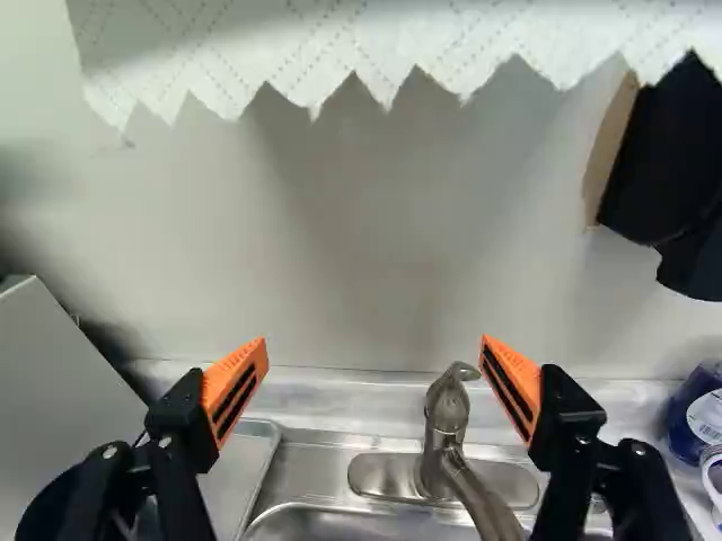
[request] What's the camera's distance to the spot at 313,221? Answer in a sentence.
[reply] From where the picture was taken, the spot at 313,221 is about 305 mm away.
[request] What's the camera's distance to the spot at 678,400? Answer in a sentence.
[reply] From where the picture was taken, the spot at 678,400 is about 350 mm away.
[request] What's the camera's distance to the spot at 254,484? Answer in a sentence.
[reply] From where the picture was taken, the spot at 254,484 is about 376 mm away.
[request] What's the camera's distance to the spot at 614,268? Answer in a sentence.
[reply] From where the picture was taken, the spot at 614,268 is about 297 mm away.
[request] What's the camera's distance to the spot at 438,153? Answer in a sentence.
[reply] From where the picture was taken, the spot at 438,153 is about 254 mm away.
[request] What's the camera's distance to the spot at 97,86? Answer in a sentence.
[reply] From where the picture was taken, the spot at 97,86 is about 83 mm away.
